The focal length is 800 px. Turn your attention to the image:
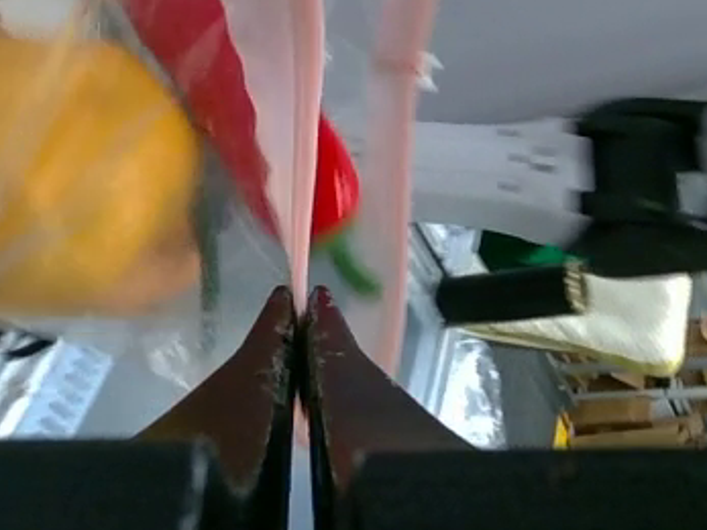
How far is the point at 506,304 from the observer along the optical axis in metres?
0.97

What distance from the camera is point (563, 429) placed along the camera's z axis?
4.00 m

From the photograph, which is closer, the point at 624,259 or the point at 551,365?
the point at 624,259

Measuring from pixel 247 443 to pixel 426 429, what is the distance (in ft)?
0.06

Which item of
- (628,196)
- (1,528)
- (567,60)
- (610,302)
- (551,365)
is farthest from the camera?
(551,365)

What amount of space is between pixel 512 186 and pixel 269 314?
1.201ft

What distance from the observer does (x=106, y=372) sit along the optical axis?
0.53 m

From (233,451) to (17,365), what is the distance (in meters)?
0.44

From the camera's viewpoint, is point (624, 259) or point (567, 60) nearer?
point (624, 259)

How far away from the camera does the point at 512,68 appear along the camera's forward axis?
747mm

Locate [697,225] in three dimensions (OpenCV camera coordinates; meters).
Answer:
(0.192, -0.023, 0.454)

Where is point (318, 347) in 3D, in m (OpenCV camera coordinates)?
(-0.005, 0.011, 0.112)

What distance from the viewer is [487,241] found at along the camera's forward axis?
1169mm

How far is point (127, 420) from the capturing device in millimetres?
546

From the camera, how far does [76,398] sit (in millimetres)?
509

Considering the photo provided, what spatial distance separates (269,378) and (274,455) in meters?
0.03

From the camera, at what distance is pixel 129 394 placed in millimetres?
551
